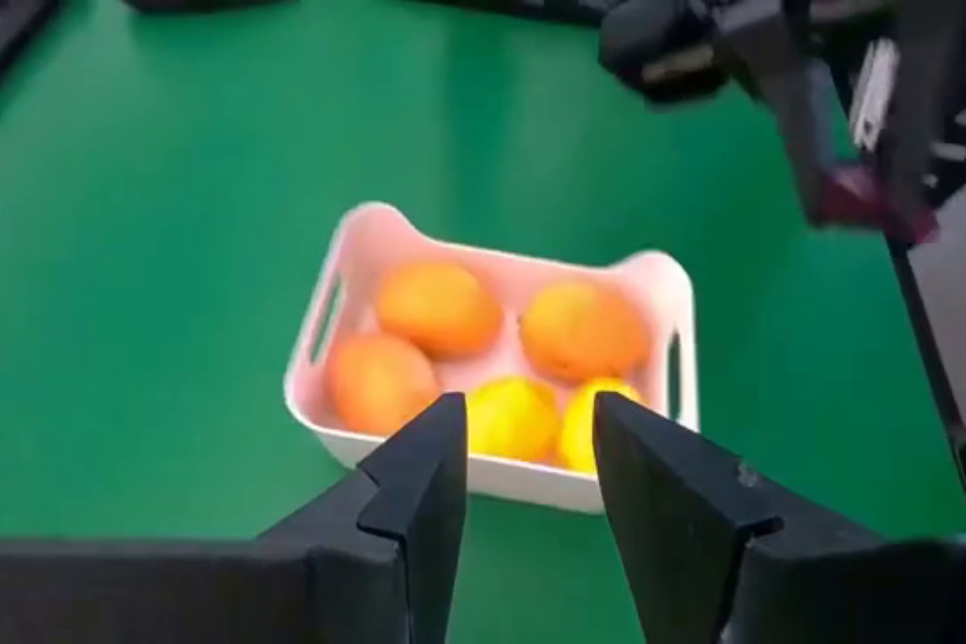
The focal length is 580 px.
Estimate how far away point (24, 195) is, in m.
0.408
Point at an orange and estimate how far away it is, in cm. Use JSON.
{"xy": [439, 306], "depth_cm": 32.8}
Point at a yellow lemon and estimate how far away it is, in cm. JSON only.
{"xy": [576, 453], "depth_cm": 30.2}
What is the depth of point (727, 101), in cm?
52.7
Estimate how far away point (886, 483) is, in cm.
35.5
